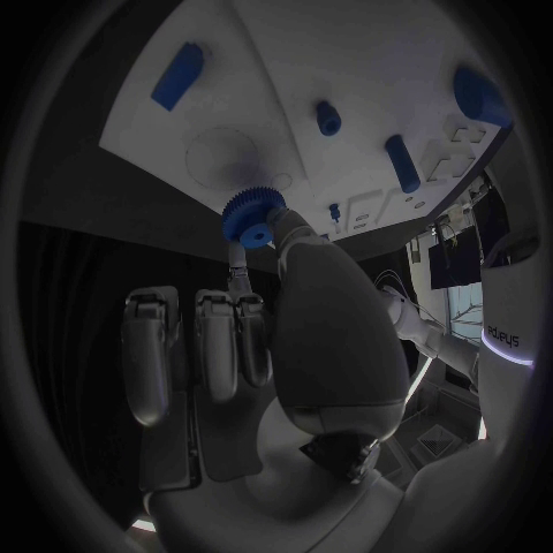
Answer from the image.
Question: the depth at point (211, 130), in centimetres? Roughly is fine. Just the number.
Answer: 8

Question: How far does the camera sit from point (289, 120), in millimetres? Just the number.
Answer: 75

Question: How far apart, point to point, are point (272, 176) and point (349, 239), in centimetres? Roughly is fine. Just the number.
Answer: 30

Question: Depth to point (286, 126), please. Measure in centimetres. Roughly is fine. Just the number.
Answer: 9

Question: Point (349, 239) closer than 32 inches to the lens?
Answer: yes

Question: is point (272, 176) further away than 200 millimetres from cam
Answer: no

